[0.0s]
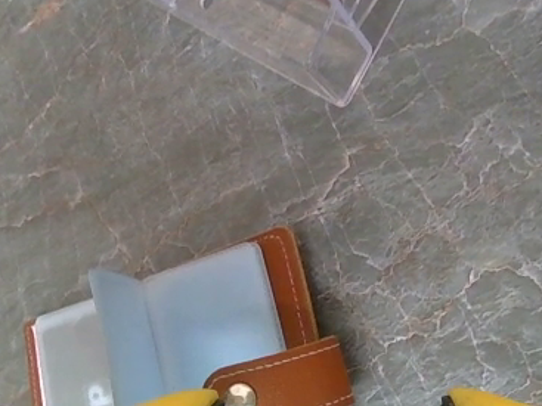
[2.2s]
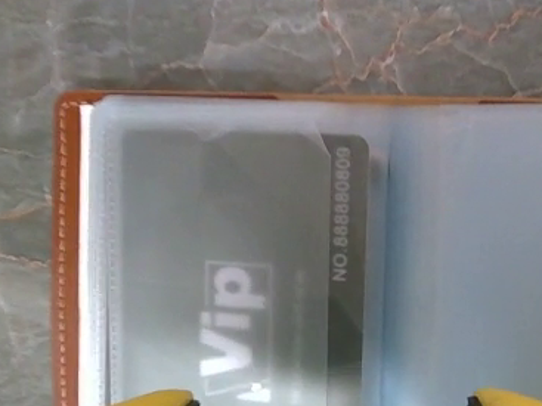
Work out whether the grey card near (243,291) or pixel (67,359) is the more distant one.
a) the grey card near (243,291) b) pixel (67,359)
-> b
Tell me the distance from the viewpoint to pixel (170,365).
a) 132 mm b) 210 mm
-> a
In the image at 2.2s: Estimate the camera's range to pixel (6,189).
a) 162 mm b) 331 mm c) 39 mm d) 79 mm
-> a
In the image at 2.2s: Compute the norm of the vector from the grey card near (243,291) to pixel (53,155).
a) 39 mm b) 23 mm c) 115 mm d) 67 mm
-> d
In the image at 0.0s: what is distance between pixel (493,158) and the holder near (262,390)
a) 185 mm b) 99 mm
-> b
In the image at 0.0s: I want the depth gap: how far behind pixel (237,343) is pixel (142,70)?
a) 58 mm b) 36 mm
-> a
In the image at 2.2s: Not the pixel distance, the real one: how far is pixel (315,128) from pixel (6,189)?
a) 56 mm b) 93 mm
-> b
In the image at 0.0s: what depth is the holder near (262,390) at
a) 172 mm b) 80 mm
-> a
